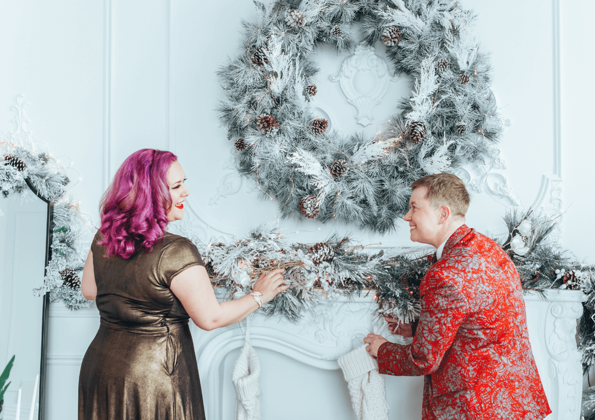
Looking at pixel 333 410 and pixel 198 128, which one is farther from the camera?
pixel 198 128

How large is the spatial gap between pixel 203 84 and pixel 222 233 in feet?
2.59

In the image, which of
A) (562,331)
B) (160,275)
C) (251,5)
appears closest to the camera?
(160,275)

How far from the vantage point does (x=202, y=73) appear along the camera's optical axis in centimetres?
203

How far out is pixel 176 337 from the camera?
1.28 m

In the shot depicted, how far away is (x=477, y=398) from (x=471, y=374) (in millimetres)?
70

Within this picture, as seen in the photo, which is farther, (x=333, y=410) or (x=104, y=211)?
(x=333, y=410)

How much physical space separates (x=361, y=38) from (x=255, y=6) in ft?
1.86

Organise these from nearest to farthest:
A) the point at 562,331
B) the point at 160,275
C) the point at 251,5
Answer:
the point at 160,275 < the point at 562,331 < the point at 251,5

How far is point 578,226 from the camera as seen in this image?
191 centimetres

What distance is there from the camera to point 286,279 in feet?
5.12

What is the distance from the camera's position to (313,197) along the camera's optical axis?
1.81m

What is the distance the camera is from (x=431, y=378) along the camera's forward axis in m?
1.31

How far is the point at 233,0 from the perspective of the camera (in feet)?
6.65

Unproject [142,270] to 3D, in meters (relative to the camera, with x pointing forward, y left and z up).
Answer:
(1.17, 0.47, -0.18)

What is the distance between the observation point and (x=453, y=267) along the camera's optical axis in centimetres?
116

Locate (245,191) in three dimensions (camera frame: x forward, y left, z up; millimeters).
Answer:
(1979, 269, 94)

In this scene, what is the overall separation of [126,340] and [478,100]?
70.9 inches

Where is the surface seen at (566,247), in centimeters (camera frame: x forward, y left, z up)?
(190, -133, -18)

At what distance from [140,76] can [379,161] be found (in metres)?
1.34

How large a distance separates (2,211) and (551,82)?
2.85 metres

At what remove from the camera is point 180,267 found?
1175 mm

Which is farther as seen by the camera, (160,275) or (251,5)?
(251,5)
